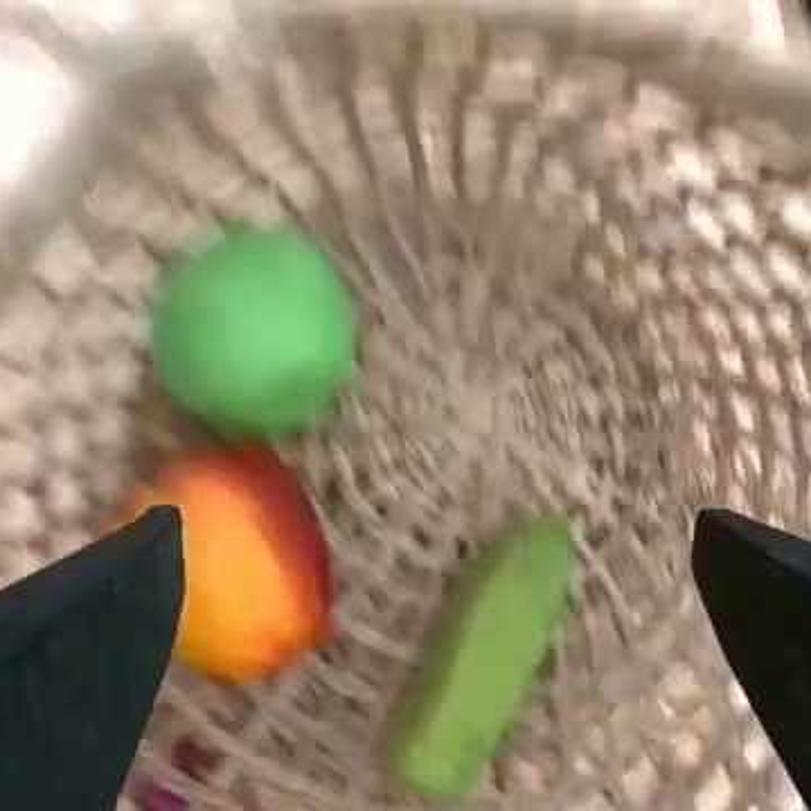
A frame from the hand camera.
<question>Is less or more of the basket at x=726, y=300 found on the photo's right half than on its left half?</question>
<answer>More</answer>
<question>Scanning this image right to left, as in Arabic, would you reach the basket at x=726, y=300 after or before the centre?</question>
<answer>Before</answer>
